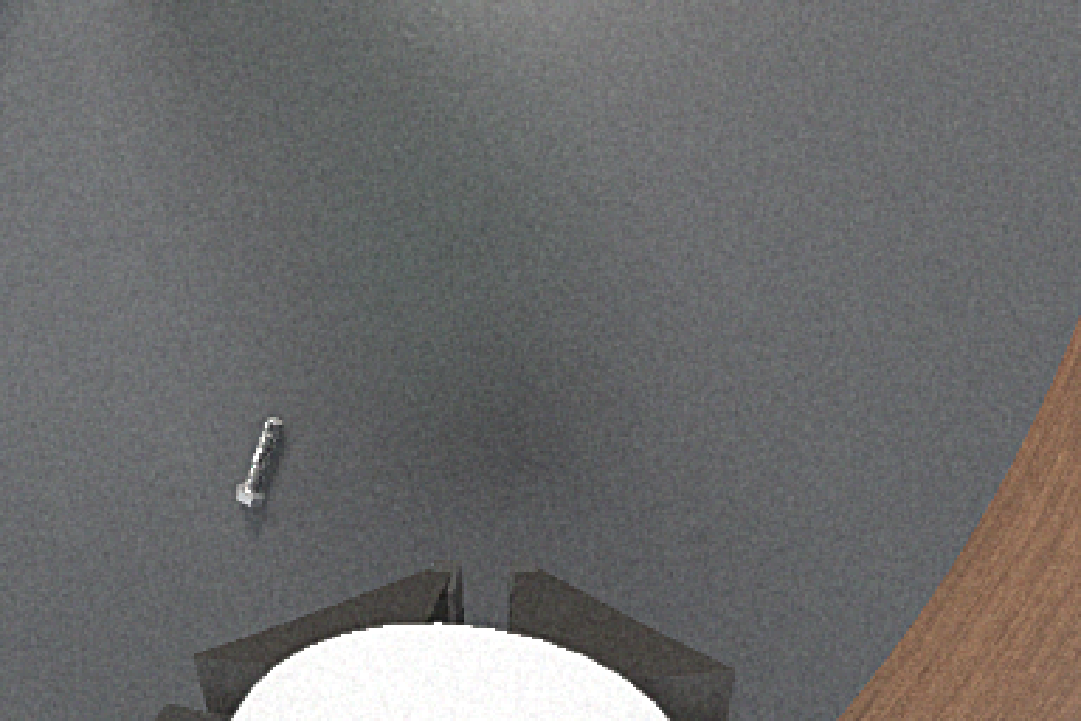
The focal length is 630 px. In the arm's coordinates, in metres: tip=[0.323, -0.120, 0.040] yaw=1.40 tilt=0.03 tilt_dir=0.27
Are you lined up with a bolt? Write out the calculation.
Bolt: at (260, 466)
Going straight down, the gripper lands at: (493, 526)
Gap right in the picture ≈ -0.069 m
Gap up in the picture ≈ 0.020 m
Picture right, in the arm's axes = (cos(yaw), sin(yaw)) = (cos(1.40), sin(1.40)) = (0.170, 0.985)
Picture up, in the arm's axes = (-sin(yaw), cos(yaw)) = (-0.985, 0.170)
Move = gap right × picture right + gap up × picture up = -0.069 × (0.170, 0.985) + 0.020 × (-0.985, 0.170) = (-0.031, -0.065) m
Goal = tip + move = (0.323, -0.120) + (-0.031, -0.065) = (0.292, -0.185) m
Distance to move = √((-0.031)² + (-0.065)²) = 0.072 m
Lined up (within 0.02 m)? 0.072 ≥ 0.02, so no
